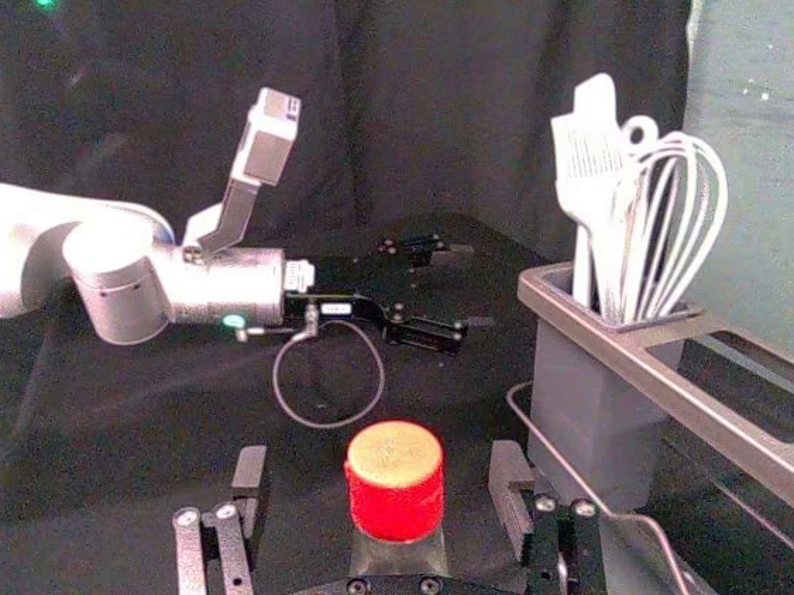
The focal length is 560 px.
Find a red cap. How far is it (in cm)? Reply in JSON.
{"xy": [394, 461], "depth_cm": 16.4}
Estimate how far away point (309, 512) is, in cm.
36.0
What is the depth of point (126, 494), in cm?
38.3
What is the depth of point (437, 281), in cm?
67.0
